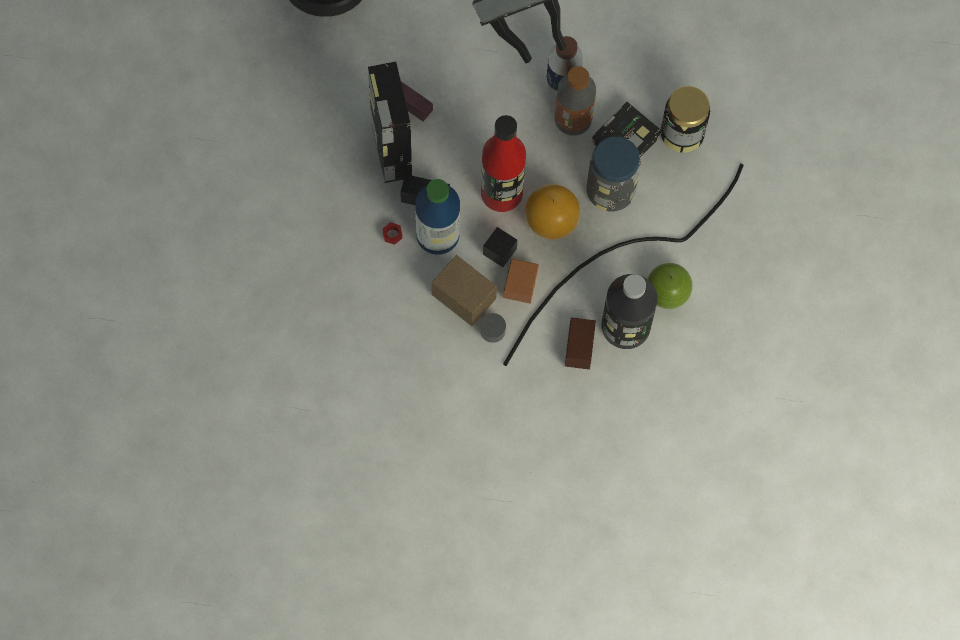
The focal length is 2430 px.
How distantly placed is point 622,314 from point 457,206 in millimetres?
271

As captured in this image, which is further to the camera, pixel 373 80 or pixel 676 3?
pixel 676 3

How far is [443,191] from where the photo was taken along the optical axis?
3269mm

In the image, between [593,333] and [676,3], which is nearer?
[593,333]

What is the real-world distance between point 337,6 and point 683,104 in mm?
527

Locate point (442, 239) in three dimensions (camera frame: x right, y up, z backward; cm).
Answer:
(-5.2, 11.2, -336.2)

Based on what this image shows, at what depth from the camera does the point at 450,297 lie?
3.34 m

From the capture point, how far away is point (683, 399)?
334.8cm

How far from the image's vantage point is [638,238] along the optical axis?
342.2 centimetres

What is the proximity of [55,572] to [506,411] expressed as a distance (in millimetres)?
647

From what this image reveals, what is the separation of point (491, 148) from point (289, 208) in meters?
0.33

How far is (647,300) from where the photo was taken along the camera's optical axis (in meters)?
3.25

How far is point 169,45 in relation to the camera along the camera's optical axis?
3518 mm

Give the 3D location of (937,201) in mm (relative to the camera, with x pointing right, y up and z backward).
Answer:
(651, 169, -3454)

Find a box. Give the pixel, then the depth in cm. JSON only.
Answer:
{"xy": [464, 290], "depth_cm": 334.1}

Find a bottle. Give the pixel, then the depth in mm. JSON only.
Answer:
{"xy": [629, 311], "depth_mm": 3255}

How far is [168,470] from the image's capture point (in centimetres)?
330.3

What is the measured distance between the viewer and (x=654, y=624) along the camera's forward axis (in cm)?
324.1
